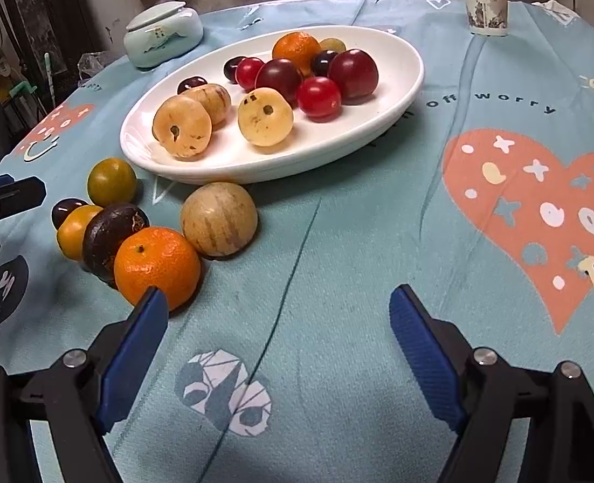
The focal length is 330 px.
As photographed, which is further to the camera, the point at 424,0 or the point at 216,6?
the point at 216,6

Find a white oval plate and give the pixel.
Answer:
(399, 88)

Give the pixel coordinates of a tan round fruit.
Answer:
(219, 218)

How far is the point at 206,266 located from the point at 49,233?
0.523 feet

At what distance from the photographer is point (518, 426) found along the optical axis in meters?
0.094

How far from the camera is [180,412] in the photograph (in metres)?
0.126

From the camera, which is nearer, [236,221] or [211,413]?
[211,413]

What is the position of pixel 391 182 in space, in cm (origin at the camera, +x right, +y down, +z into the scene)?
(5.4, -3.3, 18.3)

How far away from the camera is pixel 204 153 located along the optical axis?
231 millimetres

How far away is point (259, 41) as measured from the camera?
32.3 cm

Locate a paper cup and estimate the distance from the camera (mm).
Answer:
(483, 2), 275 mm

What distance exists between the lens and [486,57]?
26.5cm

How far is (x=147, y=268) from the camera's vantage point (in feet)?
0.463

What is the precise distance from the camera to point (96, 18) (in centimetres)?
113.8

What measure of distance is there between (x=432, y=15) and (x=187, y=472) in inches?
21.22

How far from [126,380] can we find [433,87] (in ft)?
0.953

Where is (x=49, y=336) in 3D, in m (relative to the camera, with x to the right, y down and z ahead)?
(-0.149, 0.064, 0.156)

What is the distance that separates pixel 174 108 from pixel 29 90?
1.786 meters

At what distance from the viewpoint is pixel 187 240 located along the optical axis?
0.166m

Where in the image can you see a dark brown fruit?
(113, 236)

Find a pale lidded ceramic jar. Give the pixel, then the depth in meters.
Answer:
[163,32], 0.394 meters

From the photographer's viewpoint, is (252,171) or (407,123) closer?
(252,171)
